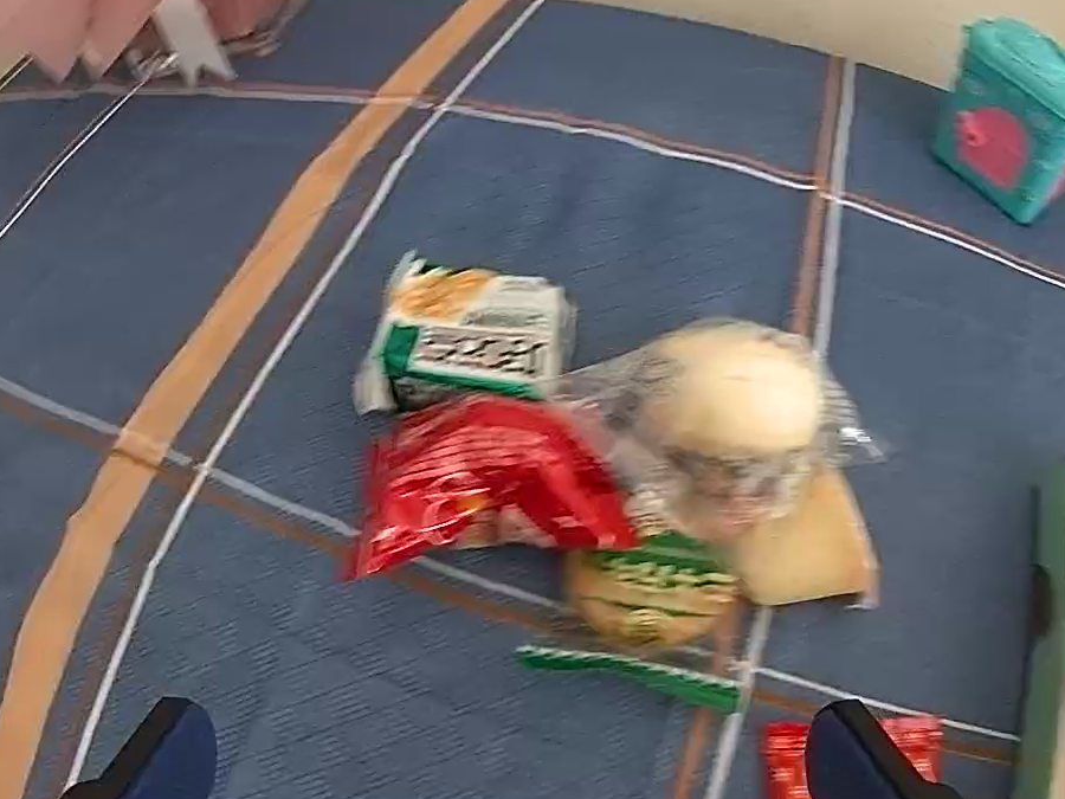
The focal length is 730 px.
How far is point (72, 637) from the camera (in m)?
0.224
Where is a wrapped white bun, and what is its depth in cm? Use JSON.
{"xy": [733, 397], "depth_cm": 19.4}
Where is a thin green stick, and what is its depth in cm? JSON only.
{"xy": [627, 672], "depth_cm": 19.9}
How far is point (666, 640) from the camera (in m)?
0.200
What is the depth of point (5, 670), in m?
0.219
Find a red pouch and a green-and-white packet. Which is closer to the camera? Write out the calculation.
Red pouch: at (486, 494), depth ~ 20.2 cm
Green-and-white packet: at (473, 340), depth ~ 23.9 cm
Comparison: 20.2 < 23.9
Answer: red pouch
